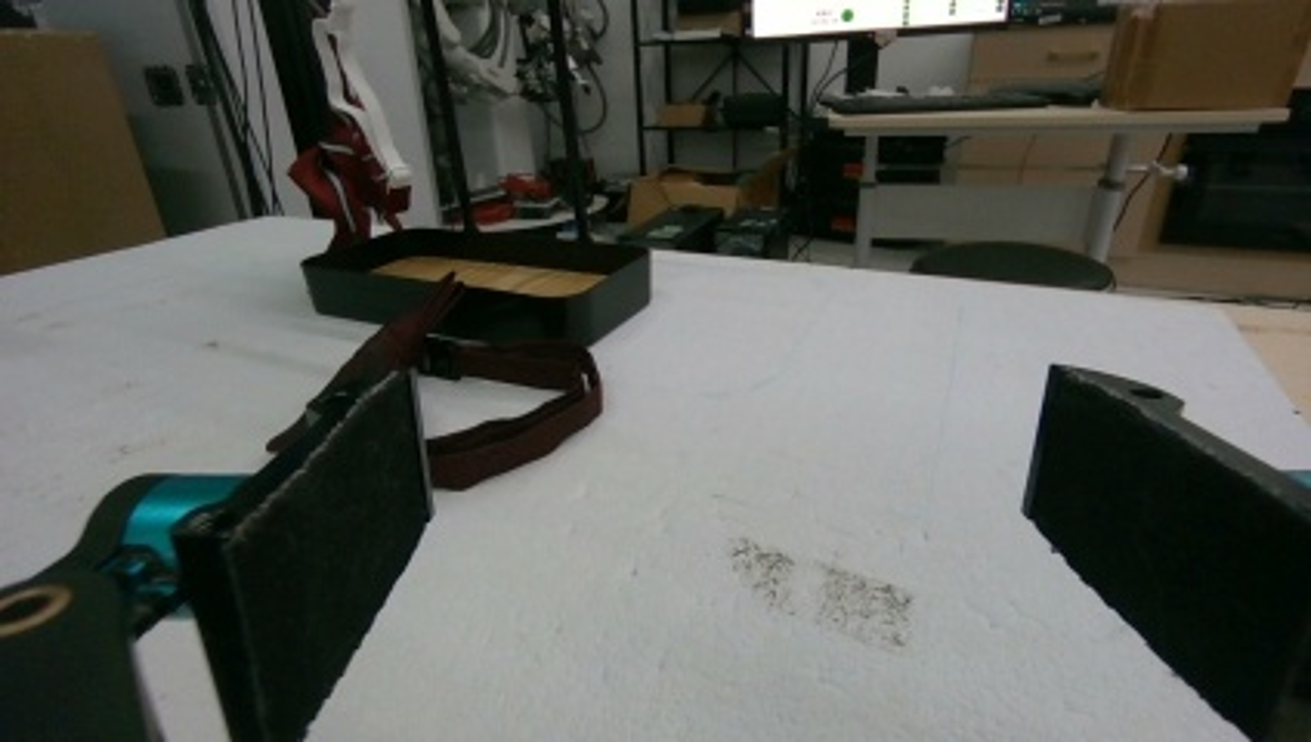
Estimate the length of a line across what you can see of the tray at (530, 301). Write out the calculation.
Physical size ≈ 20.0 cm
Edges: (307, 279), (646, 292)
Size in the image = sqrt((646 - 307)^2 + (292 - 279)^2) = 339 px
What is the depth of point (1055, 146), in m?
1.964
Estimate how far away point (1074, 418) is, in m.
0.085
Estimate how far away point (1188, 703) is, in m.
0.146
